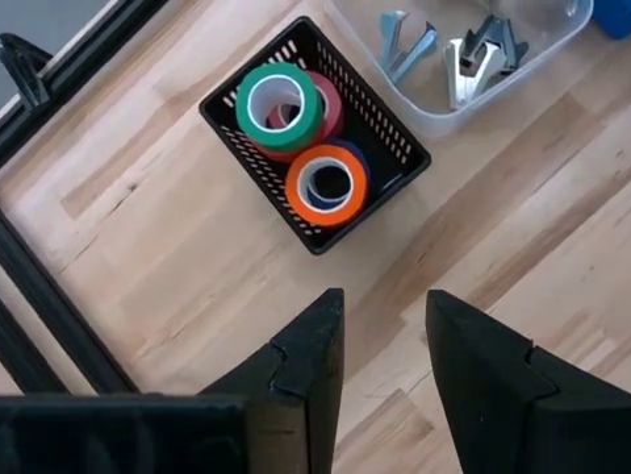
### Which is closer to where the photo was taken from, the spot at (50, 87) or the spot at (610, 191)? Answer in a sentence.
Comparing how far the spot at (50, 87) and the spot at (610, 191) are from the camera, the nearer is the spot at (610, 191).

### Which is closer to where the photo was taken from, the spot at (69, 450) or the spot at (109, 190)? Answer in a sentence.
Comparing how far the spot at (69, 450) and the spot at (109, 190) are from the camera, the nearer is the spot at (69, 450).

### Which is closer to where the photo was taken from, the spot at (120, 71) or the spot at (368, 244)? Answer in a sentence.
Comparing how far the spot at (120, 71) and the spot at (368, 244) are from the camera, the nearer is the spot at (368, 244).

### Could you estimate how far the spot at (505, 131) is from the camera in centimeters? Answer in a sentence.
Seen from the camera, the spot at (505, 131) lies at a depth of 34.7 centimetres.

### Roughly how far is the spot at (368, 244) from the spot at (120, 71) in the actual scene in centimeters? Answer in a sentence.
The distance from the spot at (368, 244) to the spot at (120, 71) is 28.9 centimetres.

